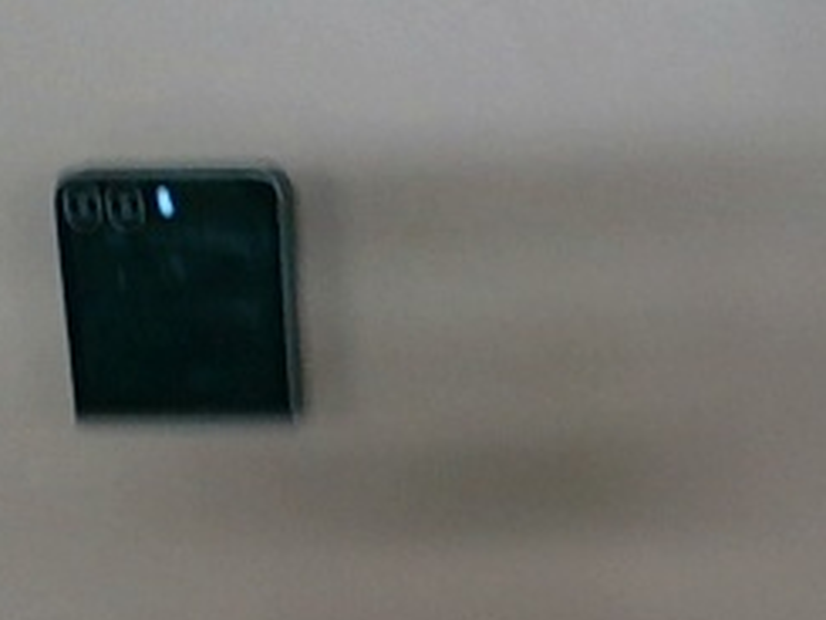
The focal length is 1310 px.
For a two-finger grasp, how wide is the black flip phone? Answer: Looks like 0.075 m.
please estimate depth for the black flip phone Answer: Maybe 0.416 m.
